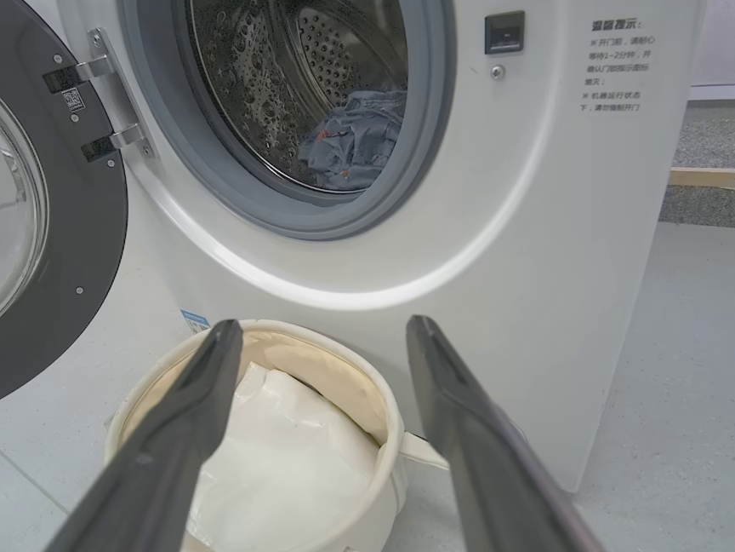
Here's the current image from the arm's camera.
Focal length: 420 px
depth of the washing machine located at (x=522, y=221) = 0.315 meters
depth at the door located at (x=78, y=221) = 0.445 meters
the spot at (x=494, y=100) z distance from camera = 0.294 meters
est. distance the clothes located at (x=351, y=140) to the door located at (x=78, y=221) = 0.328 meters
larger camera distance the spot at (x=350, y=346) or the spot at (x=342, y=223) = the spot at (x=350, y=346)
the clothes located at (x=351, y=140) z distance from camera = 0.482 meters
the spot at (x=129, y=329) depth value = 0.915 meters
